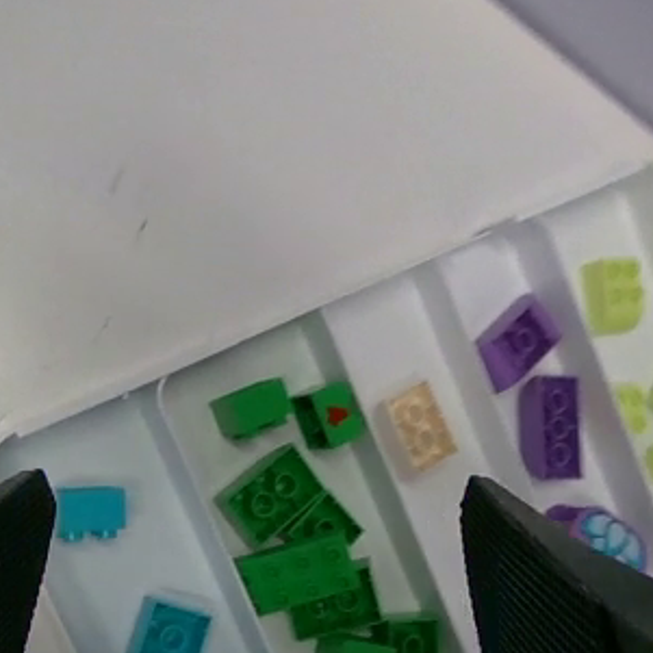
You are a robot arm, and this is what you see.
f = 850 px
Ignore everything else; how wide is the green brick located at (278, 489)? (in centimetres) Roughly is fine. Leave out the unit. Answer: 4
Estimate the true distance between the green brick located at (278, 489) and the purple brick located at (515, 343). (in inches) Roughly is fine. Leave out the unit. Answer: 7
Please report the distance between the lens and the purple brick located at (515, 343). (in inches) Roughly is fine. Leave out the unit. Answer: 20
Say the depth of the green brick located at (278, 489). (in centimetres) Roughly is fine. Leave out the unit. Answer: 44
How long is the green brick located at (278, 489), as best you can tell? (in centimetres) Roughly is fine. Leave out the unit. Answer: 5
